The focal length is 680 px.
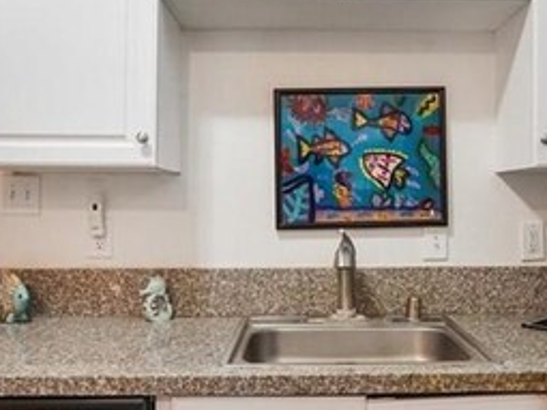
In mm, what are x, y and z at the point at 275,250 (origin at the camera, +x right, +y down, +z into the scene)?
(11, 141, 2062)

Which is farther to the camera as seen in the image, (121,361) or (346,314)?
(346,314)

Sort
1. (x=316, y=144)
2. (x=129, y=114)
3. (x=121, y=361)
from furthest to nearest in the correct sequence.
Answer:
(x=316, y=144)
(x=129, y=114)
(x=121, y=361)

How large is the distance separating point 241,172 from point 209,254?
266mm

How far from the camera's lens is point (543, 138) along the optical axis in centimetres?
172

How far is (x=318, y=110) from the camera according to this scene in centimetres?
206

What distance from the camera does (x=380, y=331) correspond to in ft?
6.21

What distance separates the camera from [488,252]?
6.69 ft

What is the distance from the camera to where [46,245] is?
2085mm

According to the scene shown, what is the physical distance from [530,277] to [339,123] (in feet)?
2.44

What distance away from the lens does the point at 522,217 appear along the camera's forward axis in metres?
2.04

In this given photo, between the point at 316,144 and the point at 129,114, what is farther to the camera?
the point at 316,144

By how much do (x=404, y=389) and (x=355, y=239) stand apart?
79cm

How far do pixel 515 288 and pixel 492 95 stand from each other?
23.4 inches

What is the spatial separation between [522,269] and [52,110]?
140cm

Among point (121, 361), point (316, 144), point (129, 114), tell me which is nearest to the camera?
point (121, 361)

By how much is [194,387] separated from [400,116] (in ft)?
3.61

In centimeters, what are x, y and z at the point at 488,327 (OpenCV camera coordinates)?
(59, 33, 179)

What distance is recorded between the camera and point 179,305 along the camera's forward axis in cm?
203

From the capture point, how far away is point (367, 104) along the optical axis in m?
2.06

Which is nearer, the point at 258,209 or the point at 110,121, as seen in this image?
the point at 110,121

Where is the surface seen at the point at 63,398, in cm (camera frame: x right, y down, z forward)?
(-41, 38, 133)

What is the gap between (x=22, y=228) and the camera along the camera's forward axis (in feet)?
6.86
